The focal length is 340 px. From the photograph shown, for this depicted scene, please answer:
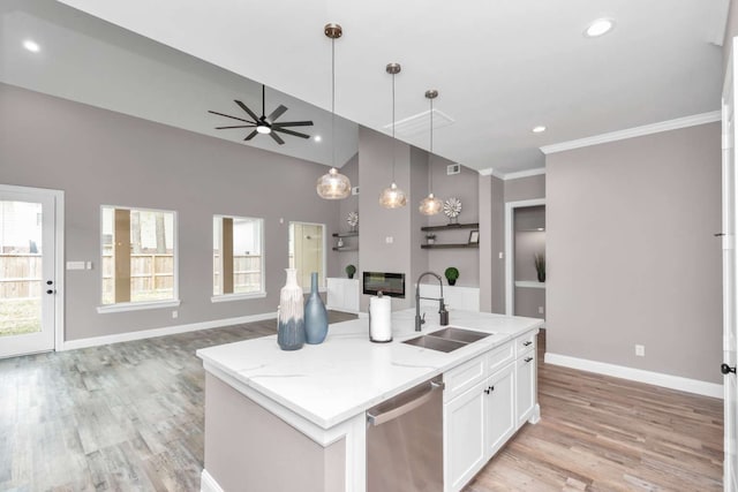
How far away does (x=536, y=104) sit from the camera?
117 inches

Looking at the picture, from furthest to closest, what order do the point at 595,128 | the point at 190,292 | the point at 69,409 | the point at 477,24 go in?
1. the point at 190,292
2. the point at 595,128
3. the point at 69,409
4. the point at 477,24

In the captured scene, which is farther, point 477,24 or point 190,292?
point 190,292

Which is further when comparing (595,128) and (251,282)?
(251,282)

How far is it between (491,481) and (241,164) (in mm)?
6385

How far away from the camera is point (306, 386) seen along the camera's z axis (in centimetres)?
135

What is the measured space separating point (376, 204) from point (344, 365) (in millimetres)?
5244

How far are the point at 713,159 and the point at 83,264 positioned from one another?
7667 mm

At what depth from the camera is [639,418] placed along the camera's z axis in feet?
9.17

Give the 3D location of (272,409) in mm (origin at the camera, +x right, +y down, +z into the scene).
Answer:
(-388, 659, 1362)

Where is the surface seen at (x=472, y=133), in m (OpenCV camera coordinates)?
(1.12, -1.23, 3.68)

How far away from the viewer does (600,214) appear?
12.4ft

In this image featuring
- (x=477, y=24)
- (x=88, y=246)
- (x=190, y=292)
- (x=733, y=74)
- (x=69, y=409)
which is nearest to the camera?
(x=733, y=74)

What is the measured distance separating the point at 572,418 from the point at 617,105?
2729 mm

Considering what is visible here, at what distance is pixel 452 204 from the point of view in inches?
242

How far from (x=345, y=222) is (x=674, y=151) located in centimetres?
616

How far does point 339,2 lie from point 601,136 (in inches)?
131

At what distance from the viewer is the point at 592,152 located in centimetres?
383

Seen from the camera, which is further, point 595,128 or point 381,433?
point 595,128

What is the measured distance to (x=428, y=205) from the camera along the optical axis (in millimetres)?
3129

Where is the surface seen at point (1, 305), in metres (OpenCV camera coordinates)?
(-4.72, 0.77, 4.35)

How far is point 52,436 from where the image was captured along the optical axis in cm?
254

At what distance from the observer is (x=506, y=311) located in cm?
570
